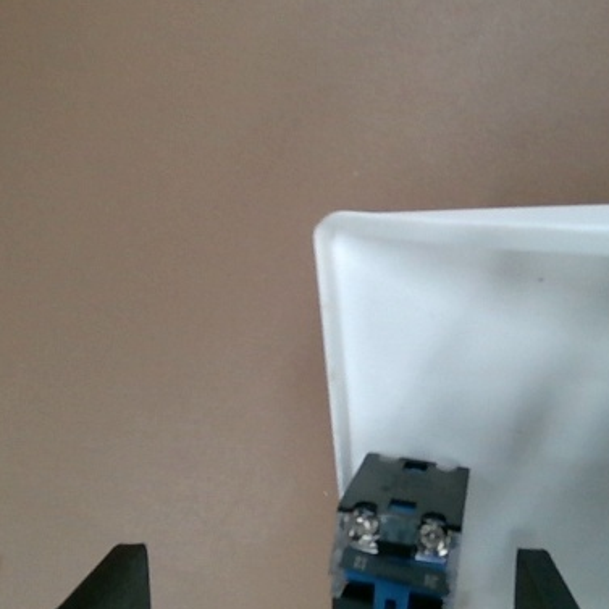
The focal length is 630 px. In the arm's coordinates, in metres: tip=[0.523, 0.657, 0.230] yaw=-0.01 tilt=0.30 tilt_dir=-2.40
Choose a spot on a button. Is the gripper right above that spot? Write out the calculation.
Button: at (399, 567)
Spot straight below the gripper: (340, 558)
Error right in the picture ~ 0.016 m
Error up in the picture ~ -0.003 m
Picture right, in the arm's axes = (cos(yaw), sin(yaw)) = (cos(-0.01), sin(-0.01)) = (1.000, -0.010)
Picture up, in the arm's axes = (-sin(yaw), cos(yaw)) = (0.010, 1.000)
Move = error right * picture right + error up * picture up = 0.016 * (1.000, -0.010) + (-0.003) * (0.010, 1.000) = (0.016, -0.003) m
New position = tip + move = (0.523, 0.657) + (0.016, -0.003) = (0.539, 0.654) m
Length of the move = sqrt(0.016**2 + (-0.003)**2) = 0.016 m
Lined up (within 0.02 m)? 0.016 < 0.02, so yes
